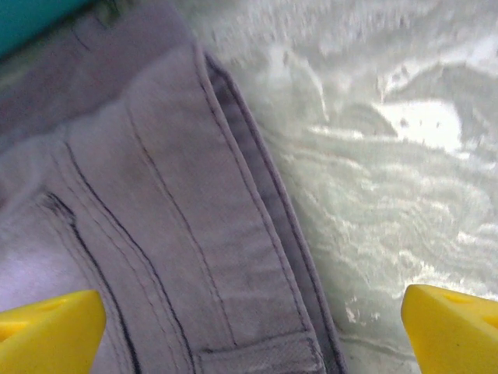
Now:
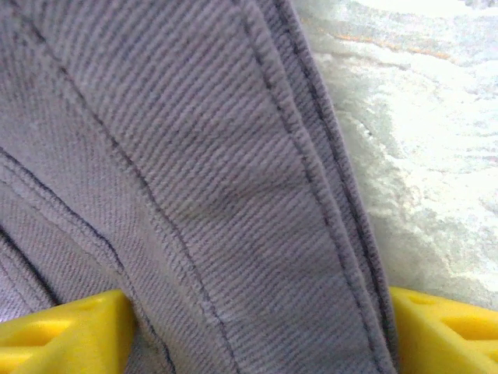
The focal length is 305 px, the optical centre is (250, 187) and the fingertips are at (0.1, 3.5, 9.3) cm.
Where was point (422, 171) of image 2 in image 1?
[347, 223]
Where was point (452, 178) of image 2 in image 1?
[364, 227]
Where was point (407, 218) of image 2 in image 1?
[341, 252]
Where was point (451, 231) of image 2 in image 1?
[367, 260]
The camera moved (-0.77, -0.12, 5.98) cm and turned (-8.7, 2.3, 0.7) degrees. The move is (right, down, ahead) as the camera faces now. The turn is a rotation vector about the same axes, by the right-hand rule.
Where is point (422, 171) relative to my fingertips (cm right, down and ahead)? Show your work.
Same point in image 1: (347, 223)
Lens distortion: small
With the camera's turn undone = (347, 223) rotated by (8.7, -2.3, -0.7) degrees = (333, 175)
Parallax in x = 333 - 422 = -89 px
Pixels from centre = 333 - 250 = 83 px
Depth = (focal length · move right - pixels from centre · move ahead) / parallax = (305 · (-0.77) - 83 · 5.98) / (-89) = (-234.85 - 496.34) / (-89) = -731.19 / (-89) = 8.2 cm
Right of the camera = (x - centre x) · depth / focal length = (422 - 250) · 8.2 / 305 = 4.6 cm
Down from the camera = (y - centre y) · depth / focal length = (171 - 187) · 8.2 / 305 = -0.4 cm
Offset = (right, down, depth) - fingertips = (4.6, -0.4, 8.2) - (0.1, 3.5, 9.3) = (4.5, -3.9, -1.1) cm
Between the fingers? no
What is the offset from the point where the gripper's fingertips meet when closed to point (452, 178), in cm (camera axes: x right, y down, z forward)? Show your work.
Same point in image 1: (364, 227)
Lens distortion: small
With the camera's turn undone = (364, 227) rotated by (8.7, -2.3, -0.7) degrees = (350, 179)
Parallax in x = 350 - 452 = -102 px
Pixels from centre = 350 - 250 = 100 px
Depth = (focal length · move right - pixels from centre · move ahead) / parallax = (305 · (-0.77) - 100 · 5.98) / (-102) = (-234.85 - 598) / (-102) = -832.85 / (-102) = 8.2 cm
Right of the camera = (x - centre x) · depth / focal length = (452 - 250) · 8.2 / 305 = 5.4 cm
Down from the camera = (y - centre y) · depth / focal length = (178 - 187) · 8.2 / 305 = -0.2 cm
Offset = (right, down, depth) - fingertips = (5.4, -0.2, 8.2) - (0.1, 3.5, 9.3) = (5.3, -3.7, -1.1) cm
Between the fingers? no
